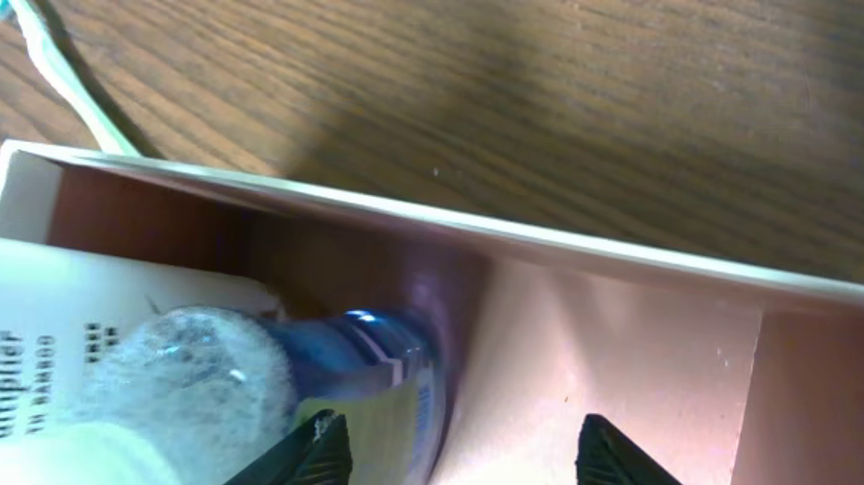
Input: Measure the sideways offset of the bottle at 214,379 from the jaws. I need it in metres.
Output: 0.046 left
